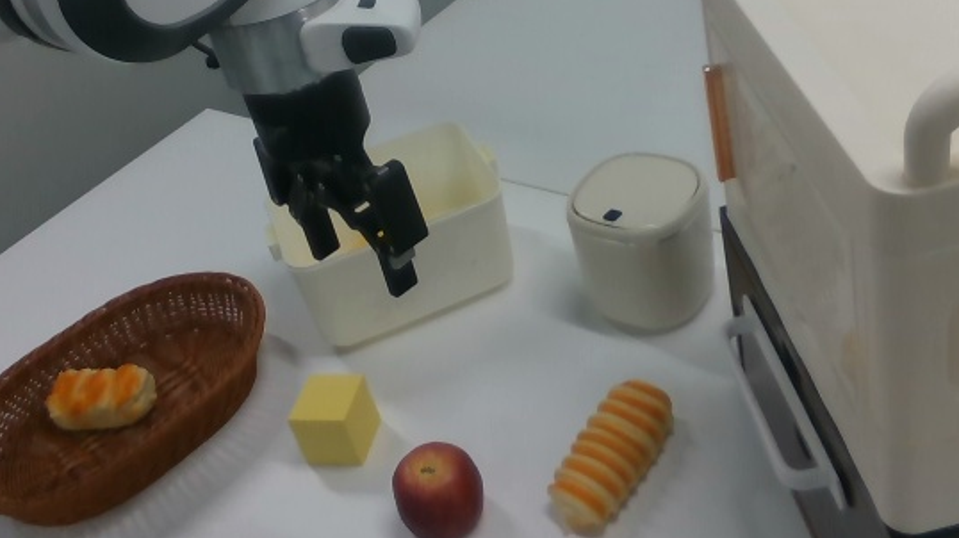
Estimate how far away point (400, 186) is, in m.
0.698
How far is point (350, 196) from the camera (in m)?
0.719
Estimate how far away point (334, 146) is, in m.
0.696
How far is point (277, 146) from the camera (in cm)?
69.8
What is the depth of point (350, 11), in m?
0.661
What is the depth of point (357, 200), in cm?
72.5
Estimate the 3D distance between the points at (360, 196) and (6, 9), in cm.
24.7
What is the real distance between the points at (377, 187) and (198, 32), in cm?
15.2
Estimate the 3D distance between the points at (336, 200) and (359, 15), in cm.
13.3
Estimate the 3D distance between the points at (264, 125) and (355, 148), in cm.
6.0
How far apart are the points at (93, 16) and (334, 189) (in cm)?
21.2
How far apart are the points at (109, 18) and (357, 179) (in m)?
0.203
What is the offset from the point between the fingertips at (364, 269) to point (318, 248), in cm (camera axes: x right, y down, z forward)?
-3.7, -1.4, 2.1
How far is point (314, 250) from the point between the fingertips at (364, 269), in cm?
4.6
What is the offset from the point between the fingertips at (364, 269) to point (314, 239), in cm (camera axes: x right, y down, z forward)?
-3.9, -2.1, 1.7
